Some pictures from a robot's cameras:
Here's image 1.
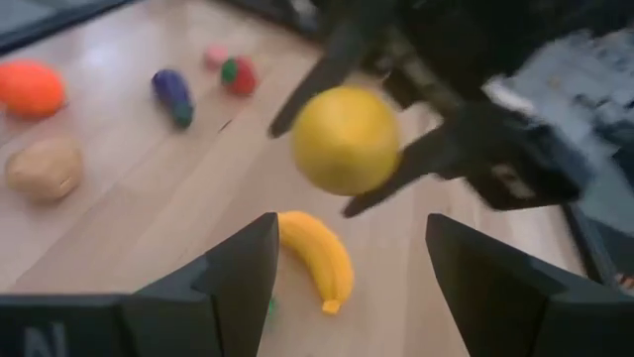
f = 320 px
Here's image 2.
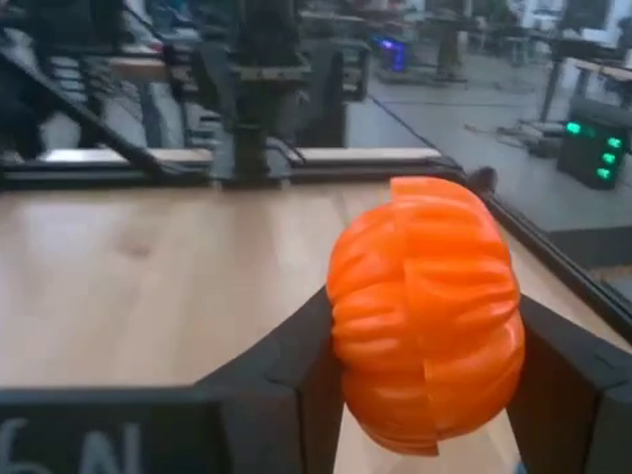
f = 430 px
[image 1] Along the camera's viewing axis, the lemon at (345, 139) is 11.3 cm out.
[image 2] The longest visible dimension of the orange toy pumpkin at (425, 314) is 5.6 cm.
